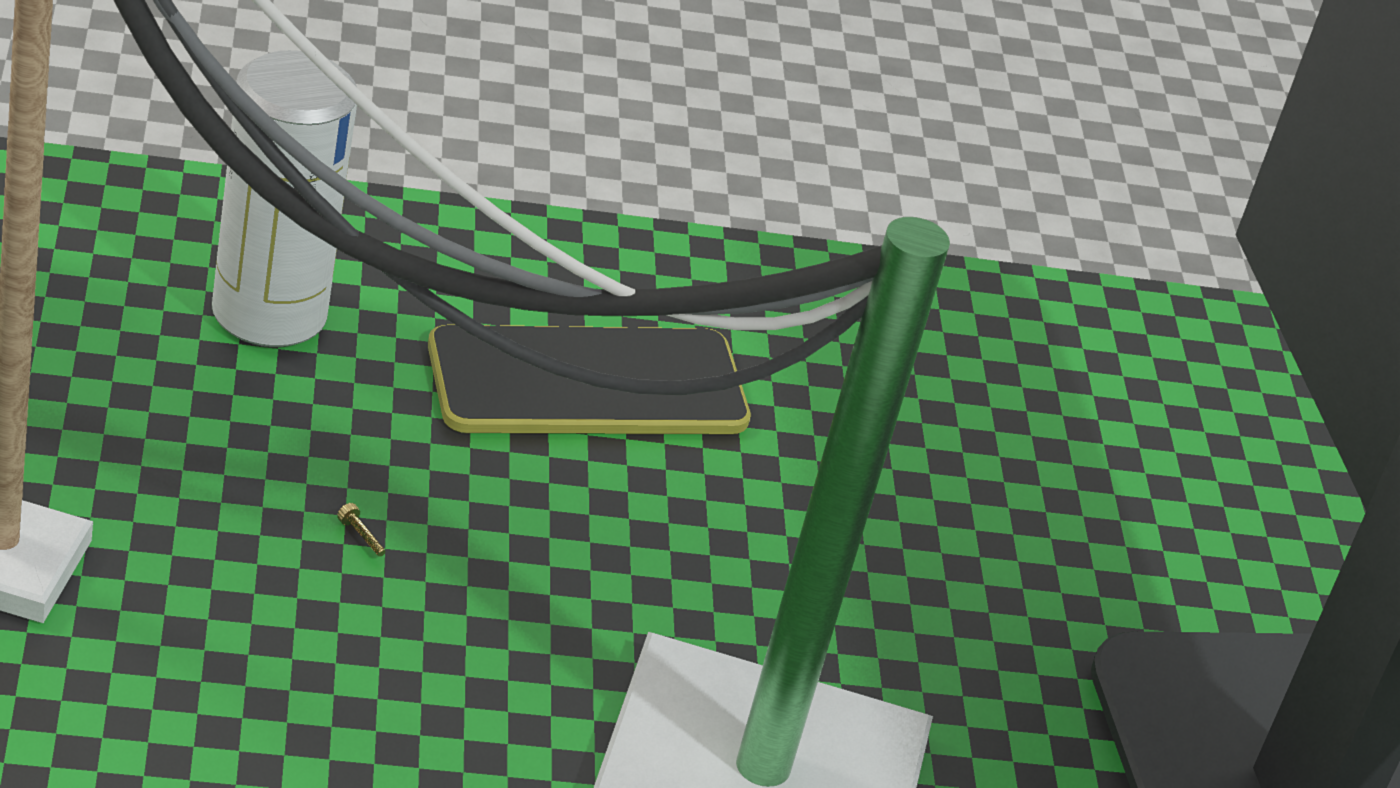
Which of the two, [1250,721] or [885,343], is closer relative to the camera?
[885,343]

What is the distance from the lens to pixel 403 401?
1396mm

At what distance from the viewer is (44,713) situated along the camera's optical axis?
3.979ft

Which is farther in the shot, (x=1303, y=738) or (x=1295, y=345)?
(x=1295, y=345)

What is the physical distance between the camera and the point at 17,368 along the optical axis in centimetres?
119.5

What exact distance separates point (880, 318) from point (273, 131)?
228 mm

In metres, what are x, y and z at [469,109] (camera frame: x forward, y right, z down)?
(2.882, -0.216, -0.267)

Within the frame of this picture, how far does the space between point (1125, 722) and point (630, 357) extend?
295 millimetres

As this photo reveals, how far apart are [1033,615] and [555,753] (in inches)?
9.56

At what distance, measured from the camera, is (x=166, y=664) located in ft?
4.085

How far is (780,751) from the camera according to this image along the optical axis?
122.2cm

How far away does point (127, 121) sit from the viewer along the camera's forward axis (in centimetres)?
276.9

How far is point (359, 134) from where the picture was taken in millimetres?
2820

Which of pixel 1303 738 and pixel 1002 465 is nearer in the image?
pixel 1303 738

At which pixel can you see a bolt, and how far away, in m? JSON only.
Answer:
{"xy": [351, 518], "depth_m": 1.322}

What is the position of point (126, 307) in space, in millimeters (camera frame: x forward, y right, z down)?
(1410, -263, -40)

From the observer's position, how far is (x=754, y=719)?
1.219 metres

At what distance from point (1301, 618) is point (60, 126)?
1.627 m
